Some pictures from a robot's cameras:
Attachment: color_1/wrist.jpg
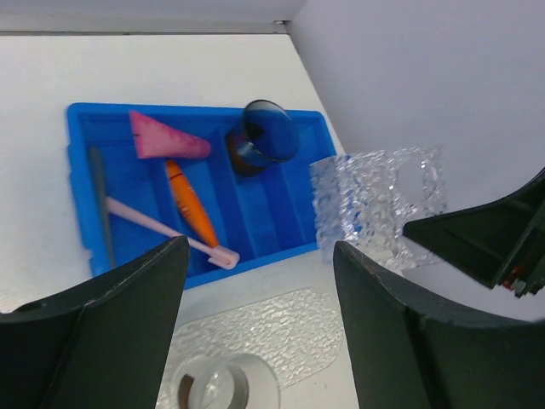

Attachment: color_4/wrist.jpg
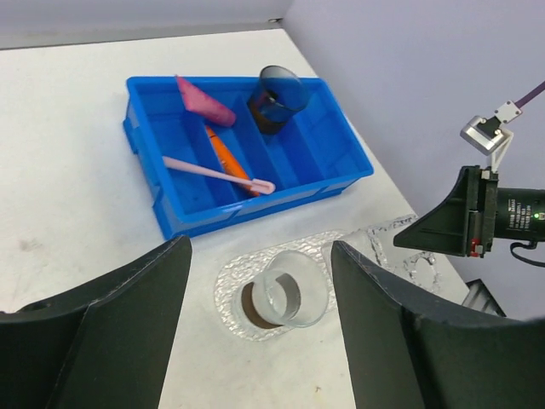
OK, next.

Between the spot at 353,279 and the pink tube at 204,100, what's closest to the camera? spot at 353,279
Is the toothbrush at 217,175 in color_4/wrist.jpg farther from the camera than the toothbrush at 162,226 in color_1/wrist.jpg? Yes
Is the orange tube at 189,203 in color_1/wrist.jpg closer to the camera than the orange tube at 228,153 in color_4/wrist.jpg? Yes
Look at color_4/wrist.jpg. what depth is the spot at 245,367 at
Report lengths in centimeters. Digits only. 40.9
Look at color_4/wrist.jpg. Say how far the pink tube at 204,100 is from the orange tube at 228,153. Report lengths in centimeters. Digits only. 8.2
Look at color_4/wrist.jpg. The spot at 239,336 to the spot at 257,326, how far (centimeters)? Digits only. 4.3
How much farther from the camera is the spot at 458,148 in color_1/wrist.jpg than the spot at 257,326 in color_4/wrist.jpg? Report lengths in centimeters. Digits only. 15.0
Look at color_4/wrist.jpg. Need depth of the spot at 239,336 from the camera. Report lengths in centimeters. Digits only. 42.0
